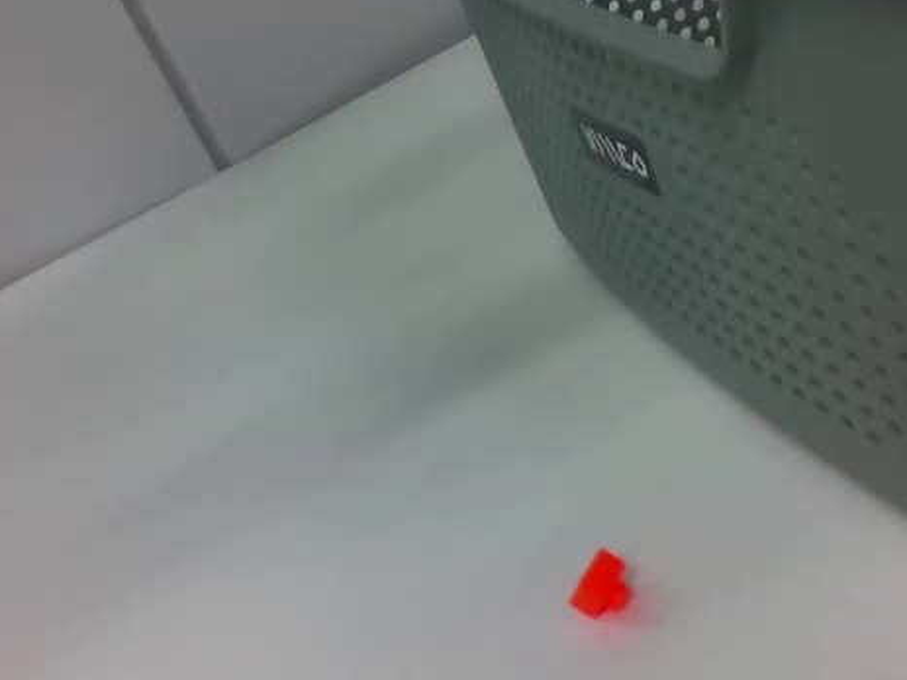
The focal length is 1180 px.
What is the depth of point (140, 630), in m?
0.463
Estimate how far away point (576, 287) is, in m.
0.526
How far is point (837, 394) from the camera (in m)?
0.346
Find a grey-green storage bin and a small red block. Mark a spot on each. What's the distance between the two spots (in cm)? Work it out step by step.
Grey-green storage bin: at (784, 128), depth ≈ 28.6 cm
Small red block: at (602, 590), depth ≈ 37.1 cm
Offset across the image ≈ 13.5 cm
Depth offset = 37.1 - 28.6 = 8.5 cm
Total distance = √(offset across the image² + depth offset²) = √(13.5² + 8.5²) = 16.0 cm
